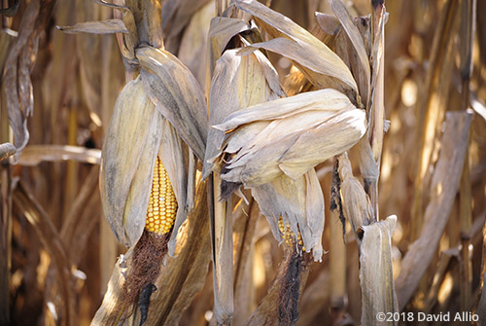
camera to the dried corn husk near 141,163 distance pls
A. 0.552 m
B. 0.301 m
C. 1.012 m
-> C
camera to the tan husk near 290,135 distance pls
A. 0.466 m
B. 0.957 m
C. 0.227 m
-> B
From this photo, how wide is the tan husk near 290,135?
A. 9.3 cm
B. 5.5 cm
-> A
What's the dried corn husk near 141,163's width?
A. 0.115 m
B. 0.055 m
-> A
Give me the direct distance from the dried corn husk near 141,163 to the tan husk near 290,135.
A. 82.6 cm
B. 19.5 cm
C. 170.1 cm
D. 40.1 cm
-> B
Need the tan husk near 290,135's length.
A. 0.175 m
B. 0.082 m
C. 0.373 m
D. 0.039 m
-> A
